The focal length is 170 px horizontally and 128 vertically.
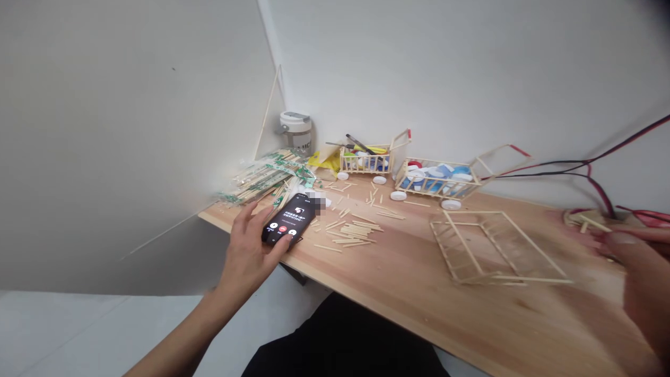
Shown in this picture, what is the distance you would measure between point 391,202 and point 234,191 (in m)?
0.362

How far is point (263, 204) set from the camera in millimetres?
397

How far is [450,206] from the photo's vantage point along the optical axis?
0.379 m

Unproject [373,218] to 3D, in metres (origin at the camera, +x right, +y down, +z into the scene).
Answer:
(0.078, 0.082, 0.362)

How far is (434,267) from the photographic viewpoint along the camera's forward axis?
289 millimetres

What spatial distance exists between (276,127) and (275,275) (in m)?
0.755

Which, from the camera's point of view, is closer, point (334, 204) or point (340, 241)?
point (340, 241)

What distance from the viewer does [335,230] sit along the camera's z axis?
0.335 metres

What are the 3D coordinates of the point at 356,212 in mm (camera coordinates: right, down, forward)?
(44, 69, 372)

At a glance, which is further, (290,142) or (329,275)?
(290,142)

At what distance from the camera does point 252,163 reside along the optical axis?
41.1 centimetres

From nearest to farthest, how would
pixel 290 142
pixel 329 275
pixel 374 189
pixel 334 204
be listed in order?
pixel 329 275 → pixel 334 204 → pixel 374 189 → pixel 290 142

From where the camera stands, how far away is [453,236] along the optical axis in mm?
287

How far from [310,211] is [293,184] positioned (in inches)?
4.40

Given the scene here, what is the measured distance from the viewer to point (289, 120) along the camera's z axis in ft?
1.326

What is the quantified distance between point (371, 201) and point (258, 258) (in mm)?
277

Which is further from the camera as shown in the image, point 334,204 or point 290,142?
point 290,142

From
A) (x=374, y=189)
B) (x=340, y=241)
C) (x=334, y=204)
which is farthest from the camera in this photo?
(x=374, y=189)

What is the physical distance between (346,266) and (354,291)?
4.4cm

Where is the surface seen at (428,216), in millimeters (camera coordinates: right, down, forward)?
(192, 76, 371)

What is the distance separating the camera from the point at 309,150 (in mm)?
519

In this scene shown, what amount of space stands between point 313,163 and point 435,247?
0.354 m

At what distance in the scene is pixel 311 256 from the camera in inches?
11.53
